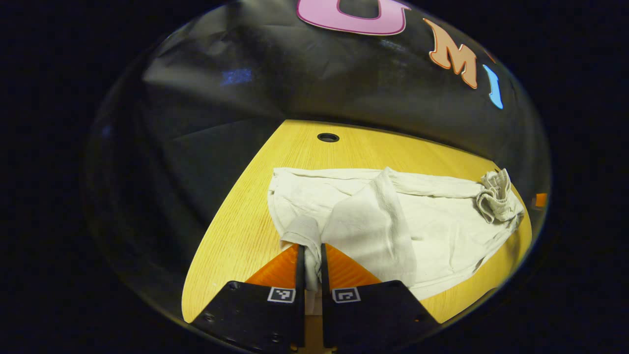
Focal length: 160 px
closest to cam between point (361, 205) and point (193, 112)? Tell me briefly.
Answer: Pretty sure it's point (361, 205).
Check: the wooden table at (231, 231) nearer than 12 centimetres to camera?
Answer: no
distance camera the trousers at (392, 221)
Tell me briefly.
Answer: It's about 15.7 centimetres away.
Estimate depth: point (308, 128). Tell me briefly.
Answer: That's 41.0 centimetres.
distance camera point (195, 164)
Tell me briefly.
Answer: Around 44.6 centimetres.
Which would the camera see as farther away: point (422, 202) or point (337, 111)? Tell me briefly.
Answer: It's point (337, 111).
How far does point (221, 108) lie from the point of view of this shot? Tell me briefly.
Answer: Estimated at 34.5 centimetres.
